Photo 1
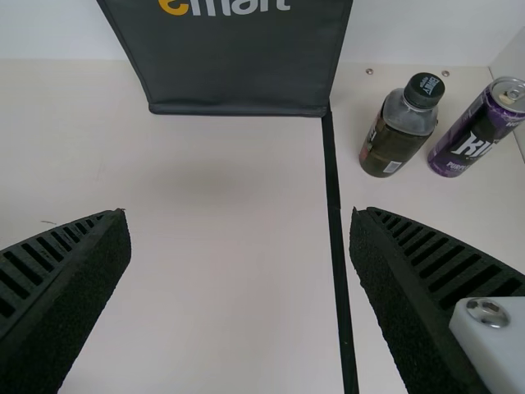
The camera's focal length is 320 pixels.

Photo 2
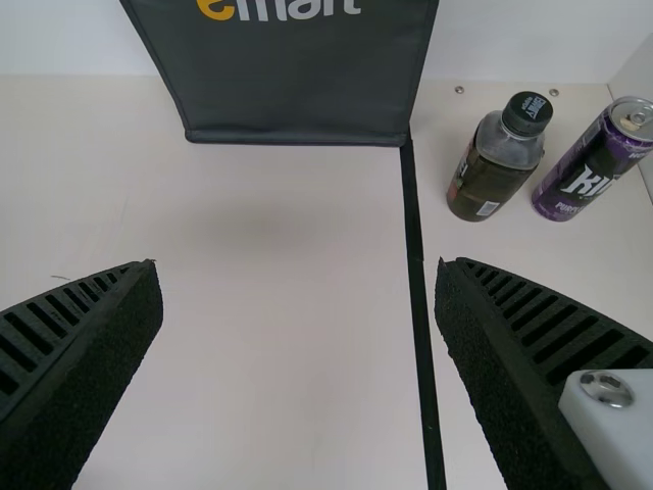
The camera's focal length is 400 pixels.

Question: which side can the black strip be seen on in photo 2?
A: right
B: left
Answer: A

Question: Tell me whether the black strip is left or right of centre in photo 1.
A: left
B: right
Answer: B

